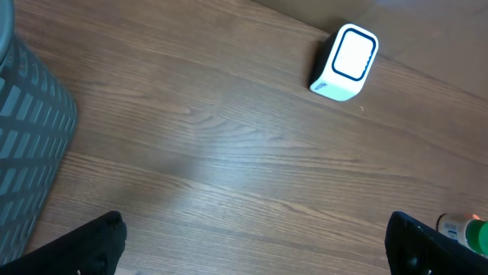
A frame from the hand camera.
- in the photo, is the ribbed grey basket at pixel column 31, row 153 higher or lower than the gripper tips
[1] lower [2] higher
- 2
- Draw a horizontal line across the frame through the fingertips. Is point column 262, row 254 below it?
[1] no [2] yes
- 2
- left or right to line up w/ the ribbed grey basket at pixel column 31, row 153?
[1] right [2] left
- 2
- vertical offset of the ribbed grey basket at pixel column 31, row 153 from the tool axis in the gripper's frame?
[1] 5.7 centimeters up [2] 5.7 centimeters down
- 2
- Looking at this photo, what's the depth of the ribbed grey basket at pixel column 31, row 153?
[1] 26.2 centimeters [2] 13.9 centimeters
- 1
